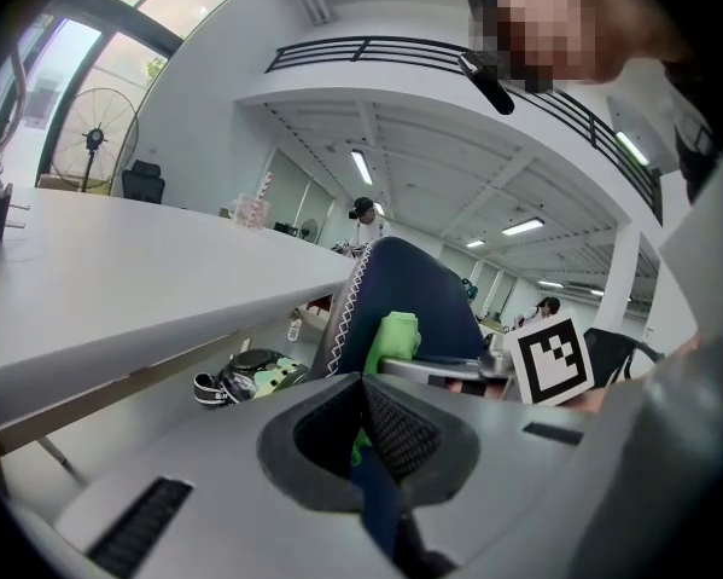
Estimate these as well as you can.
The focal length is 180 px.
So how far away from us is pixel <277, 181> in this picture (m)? 3.27
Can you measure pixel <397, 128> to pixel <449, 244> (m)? 3.87
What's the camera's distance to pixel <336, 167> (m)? 4.00
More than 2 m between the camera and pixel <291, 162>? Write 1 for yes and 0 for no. 1
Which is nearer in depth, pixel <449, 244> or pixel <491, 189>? pixel <491, 189>
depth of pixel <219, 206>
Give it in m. 2.32
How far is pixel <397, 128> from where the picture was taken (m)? 1.98
